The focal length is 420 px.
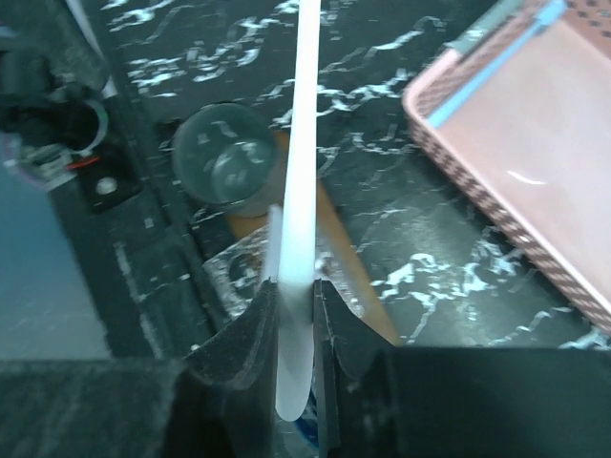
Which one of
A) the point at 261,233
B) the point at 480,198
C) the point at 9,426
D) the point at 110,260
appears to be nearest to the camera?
the point at 9,426

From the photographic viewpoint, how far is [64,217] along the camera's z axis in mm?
491

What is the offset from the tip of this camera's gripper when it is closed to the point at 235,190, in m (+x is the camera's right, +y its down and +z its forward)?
(-0.064, -0.059, 0.280)

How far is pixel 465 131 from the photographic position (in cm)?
42.1

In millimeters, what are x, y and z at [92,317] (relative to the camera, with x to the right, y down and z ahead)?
(-245, 101, 470)

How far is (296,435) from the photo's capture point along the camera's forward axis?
41.5cm

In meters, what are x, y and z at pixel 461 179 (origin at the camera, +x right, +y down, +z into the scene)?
(0.145, -0.046, 0.384)

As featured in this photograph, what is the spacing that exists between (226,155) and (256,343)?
1.172 ft

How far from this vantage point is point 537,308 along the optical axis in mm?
394

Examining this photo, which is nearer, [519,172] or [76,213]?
[519,172]

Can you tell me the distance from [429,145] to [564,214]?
149 mm

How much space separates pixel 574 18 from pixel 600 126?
10.9cm

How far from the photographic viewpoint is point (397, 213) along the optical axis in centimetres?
42.6

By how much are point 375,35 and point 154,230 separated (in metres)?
0.328

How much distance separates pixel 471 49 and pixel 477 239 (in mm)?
176

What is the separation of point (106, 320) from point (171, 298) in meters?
0.082

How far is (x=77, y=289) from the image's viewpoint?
1.563 feet

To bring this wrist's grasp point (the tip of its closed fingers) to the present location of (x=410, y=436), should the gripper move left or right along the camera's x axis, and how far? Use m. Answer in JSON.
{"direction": "right", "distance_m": 0.016}

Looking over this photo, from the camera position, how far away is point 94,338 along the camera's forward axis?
466 millimetres

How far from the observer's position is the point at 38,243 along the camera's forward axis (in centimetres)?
49.3

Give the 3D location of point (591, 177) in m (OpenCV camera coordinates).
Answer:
(0.275, -0.049, 0.396)

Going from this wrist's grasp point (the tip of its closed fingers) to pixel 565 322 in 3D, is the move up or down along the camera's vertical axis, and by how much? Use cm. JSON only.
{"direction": "down", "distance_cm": 6.9}

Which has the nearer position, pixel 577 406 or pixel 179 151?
pixel 577 406

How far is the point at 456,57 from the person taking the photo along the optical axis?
13.88 inches

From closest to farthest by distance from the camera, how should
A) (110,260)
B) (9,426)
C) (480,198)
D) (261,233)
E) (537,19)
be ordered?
(9,426) < (261,233) < (480,198) < (537,19) < (110,260)

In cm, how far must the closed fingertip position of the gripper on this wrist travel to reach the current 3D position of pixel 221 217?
32.1

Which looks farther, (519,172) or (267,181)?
(519,172)
